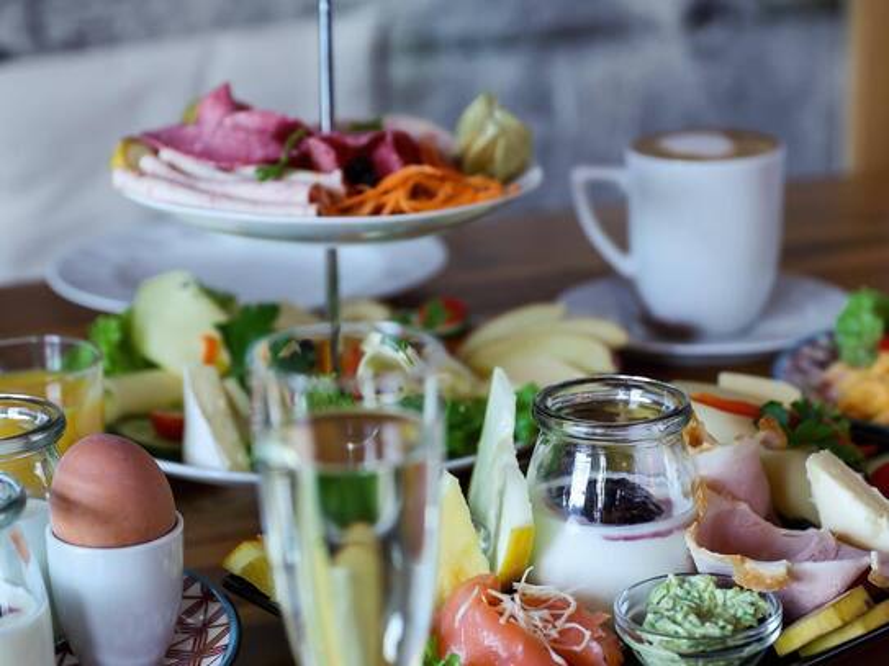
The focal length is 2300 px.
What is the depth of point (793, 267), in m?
1.344
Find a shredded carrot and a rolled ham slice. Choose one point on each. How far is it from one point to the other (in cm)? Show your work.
Shredded carrot: pixel (419, 192), depth ≈ 101.9 cm
Rolled ham slice: pixel (200, 197), depth ≈ 100.6 cm
Difference in the image plane ≈ 9.6 cm
Depth difference = 101.9 - 100.6 = 1.3 cm
Total distance = √(difference in the image plane² + depth difference²) = √(9.6² + 1.3²) = 9.7 cm
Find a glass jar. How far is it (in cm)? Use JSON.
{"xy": [609, 485], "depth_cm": 84.9}
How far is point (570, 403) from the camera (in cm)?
87.4
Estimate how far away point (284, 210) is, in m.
0.993
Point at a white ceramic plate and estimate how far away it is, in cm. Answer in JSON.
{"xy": [341, 225], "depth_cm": 98.8}
